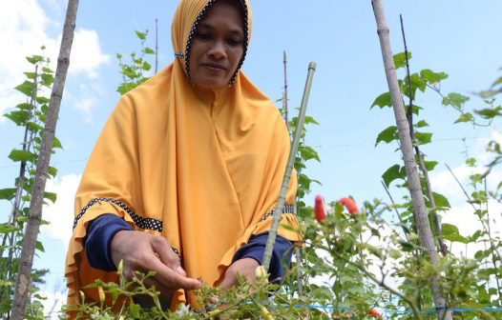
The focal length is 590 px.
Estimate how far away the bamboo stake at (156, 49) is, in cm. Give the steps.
Edges: (157, 18), (156, 73)
Physical span: about 36.4 cm
Apparent span = sqrt((157 - 156)^2 + (73 - 18)^2) = 55 px
Distance from the camera = focal length * physical span / apparent span = 590 * 36.4 / 55 = 390.5 cm
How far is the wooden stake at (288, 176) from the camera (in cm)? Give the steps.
Edges: (314, 61), (264, 269)
Physical span: about 25.6 cm
Apparent span = sqrt((314 - 264)^2 + (269 - 61)^2) = 214 px
Distance from the camera = focal length * physical span / apparent span = 590 * 25.6 / 214 = 70.6 cm
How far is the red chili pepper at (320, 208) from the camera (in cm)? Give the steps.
Edges: (316, 195), (321, 221)
Physical span: about 2.5 cm
Apparent span = sqrt((321 - 316)^2 + (221 - 195)^2) = 26 px
Distance from the camera = focal length * physical span / apparent span = 590 * 2.5 / 26 = 56.7 cm
